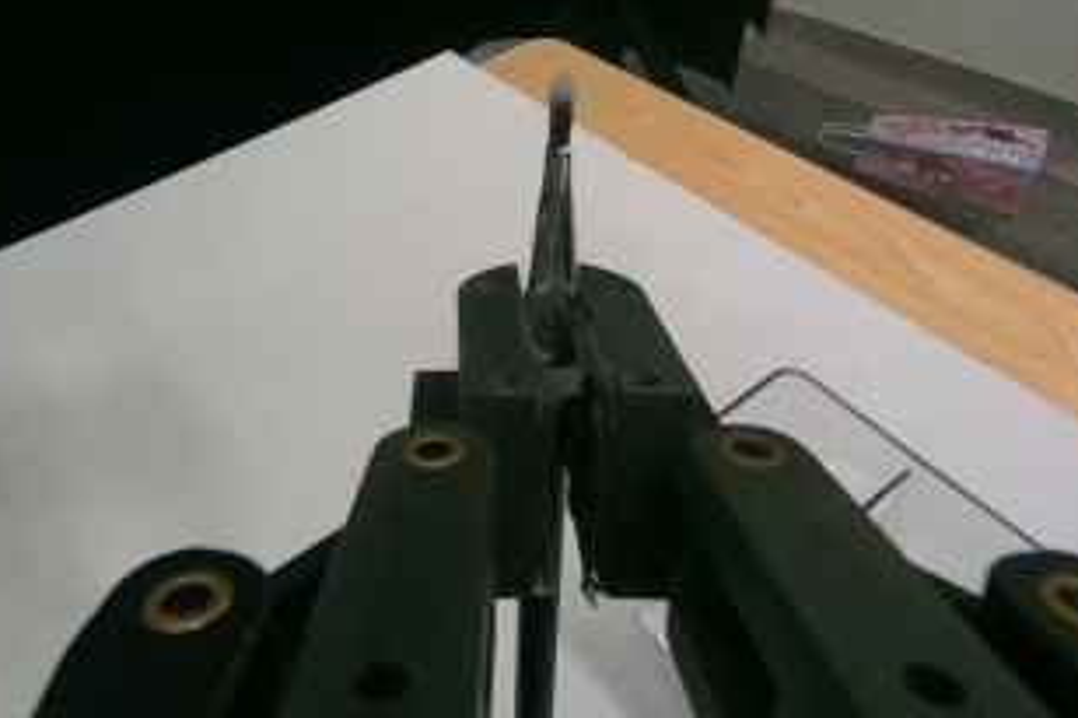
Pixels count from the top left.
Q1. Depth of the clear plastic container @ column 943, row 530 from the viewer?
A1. 0.212 meters

